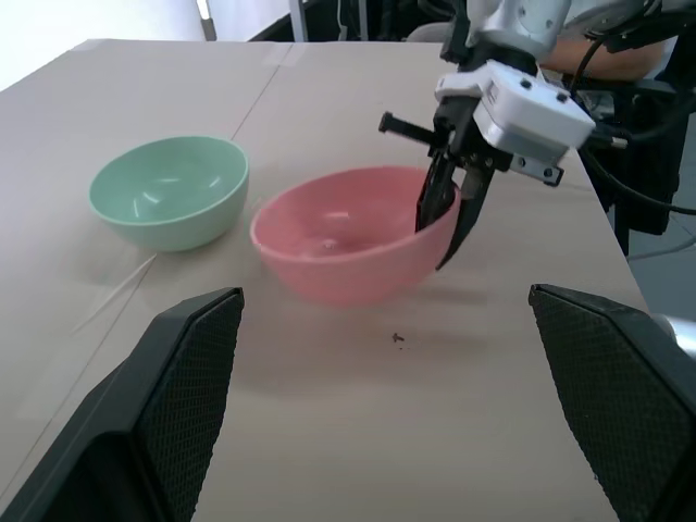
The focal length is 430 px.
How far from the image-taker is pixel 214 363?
0.264 feet

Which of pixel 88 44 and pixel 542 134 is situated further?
pixel 88 44

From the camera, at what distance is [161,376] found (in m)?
0.063

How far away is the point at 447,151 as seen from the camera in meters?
0.265

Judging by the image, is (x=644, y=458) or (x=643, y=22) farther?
(x=643, y=22)

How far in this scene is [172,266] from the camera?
0.361 metres

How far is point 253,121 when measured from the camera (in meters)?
0.531

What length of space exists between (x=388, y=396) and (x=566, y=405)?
0.188 meters

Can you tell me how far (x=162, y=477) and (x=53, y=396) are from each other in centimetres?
28.9

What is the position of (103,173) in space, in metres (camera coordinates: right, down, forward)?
(-0.216, -0.079, 0.376)

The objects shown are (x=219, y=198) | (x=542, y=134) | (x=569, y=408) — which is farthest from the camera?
(x=219, y=198)

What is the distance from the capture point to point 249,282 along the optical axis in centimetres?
34.1

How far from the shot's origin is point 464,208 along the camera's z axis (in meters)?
0.272

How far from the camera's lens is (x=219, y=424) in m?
0.083

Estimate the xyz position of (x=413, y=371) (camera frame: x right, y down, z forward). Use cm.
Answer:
(4.2, 7.0, 27.6)

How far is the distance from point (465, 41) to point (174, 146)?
0.284 m

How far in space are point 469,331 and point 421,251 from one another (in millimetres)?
75

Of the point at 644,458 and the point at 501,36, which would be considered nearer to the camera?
the point at 644,458

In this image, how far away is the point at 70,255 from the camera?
38.2 centimetres

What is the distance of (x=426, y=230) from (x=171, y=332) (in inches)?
7.76

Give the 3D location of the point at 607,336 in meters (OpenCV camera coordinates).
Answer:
(0.044, 0.013, 0.073)

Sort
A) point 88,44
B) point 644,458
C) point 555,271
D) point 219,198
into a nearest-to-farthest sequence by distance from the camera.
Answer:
1. point 644,458
2. point 555,271
3. point 219,198
4. point 88,44

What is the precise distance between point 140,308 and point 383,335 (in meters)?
0.190
